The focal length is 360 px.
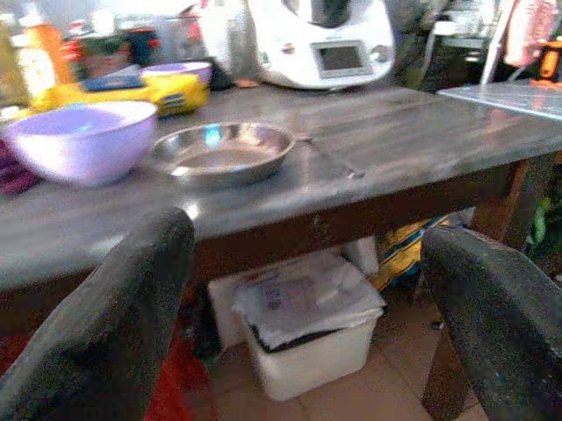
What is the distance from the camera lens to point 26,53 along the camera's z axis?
1.967ft

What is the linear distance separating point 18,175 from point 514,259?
0.436 metres

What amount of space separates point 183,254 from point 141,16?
832 mm

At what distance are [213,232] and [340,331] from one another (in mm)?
608

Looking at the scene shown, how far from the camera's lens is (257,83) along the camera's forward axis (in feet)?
2.694

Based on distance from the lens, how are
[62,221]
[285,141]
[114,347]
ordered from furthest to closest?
1. [285,141]
2. [62,221]
3. [114,347]

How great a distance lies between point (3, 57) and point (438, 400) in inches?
44.70

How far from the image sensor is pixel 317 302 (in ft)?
2.747

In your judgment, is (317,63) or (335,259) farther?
(335,259)

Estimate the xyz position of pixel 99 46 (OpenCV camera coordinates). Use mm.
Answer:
(-341, -304, 655)

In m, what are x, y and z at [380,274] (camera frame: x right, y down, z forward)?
(0.267, 0.177, 0.980)

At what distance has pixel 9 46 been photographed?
66.2cm

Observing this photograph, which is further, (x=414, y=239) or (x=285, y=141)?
(x=414, y=239)

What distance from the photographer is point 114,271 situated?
0.068 meters

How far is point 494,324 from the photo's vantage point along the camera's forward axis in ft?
0.229

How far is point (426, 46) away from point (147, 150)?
0.840 metres

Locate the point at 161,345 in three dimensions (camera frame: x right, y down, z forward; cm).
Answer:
(-2.7, 3.0, 7.8)

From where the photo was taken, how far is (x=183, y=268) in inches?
3.76

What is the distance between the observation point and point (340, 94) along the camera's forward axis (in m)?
0.707

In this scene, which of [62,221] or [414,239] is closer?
[62,221]

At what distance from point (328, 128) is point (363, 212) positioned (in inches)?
7.05

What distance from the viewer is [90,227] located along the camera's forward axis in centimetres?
30.1

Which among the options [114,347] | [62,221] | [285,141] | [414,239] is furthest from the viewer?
[414,239]
